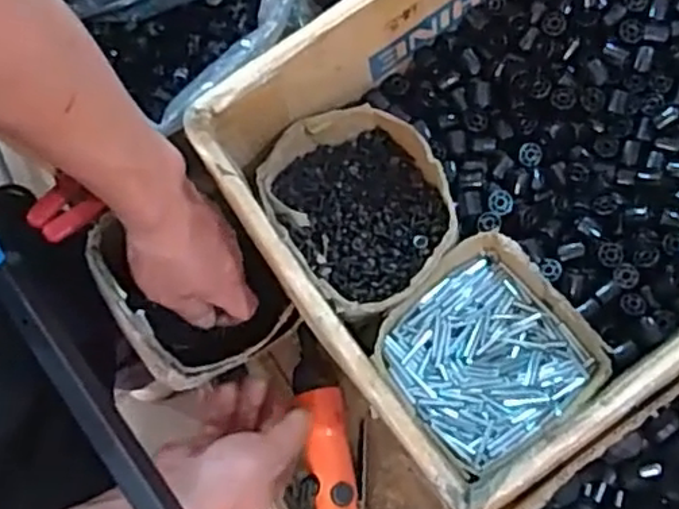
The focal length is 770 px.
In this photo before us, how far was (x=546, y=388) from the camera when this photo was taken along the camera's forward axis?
613 millimetres

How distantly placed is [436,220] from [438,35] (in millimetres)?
163

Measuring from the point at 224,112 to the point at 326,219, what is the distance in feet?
0.452

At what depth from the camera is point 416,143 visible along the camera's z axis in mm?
654

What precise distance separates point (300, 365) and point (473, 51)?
12.70 inches

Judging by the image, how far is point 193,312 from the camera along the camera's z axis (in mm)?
635

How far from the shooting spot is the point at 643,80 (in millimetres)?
645

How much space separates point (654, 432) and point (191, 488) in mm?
351

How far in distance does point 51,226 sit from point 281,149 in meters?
0.236

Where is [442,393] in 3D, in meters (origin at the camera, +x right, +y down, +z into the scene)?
(0.084, 0.112, 0.612)

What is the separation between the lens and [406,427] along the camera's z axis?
498 mm

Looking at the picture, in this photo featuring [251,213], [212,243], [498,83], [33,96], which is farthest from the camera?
[498,83]

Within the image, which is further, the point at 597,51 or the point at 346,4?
the point at 597,51

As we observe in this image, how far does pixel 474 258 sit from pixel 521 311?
6.1 cm

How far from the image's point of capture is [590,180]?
639mm

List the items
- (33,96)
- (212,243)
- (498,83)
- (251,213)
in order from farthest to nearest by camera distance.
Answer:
(498,83)
(212,243)
(251,213)
(33,96)

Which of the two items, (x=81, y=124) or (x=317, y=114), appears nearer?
(x=81, y=124)

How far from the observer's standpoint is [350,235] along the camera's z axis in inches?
25.91

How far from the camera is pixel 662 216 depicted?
2.029 ft

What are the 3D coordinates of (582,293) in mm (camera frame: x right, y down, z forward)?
(200, 32, 608)

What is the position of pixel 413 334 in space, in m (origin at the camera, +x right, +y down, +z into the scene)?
(0.063, 0.066, 0.633)

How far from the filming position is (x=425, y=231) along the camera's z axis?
2.134ft
